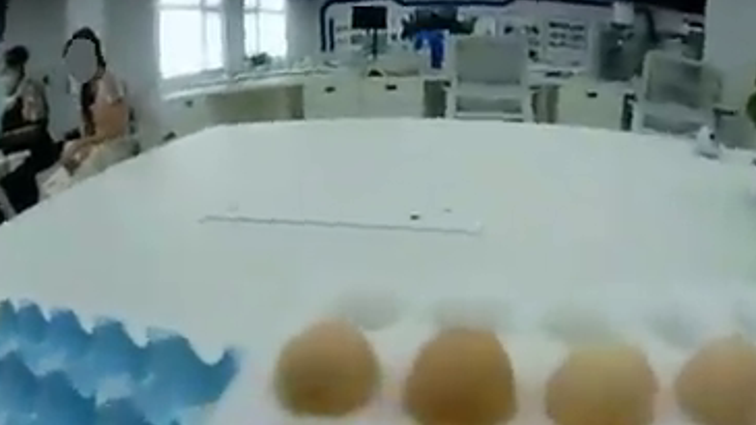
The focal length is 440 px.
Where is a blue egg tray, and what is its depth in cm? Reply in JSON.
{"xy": [94, 405], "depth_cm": 13.7}
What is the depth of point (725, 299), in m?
0.261
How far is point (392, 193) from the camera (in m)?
0.461
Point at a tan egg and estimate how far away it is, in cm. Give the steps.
Location: (462, 374)
Edge pixels: (406, 381), (514, 381)
Size in the image = 514 - 406 = 108 px
Actual size: about 3.8 cm
Depth = focal length * actual size / size in the image = 440 * 3.8 / 108 = 15.5 cm
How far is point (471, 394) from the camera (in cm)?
14.3
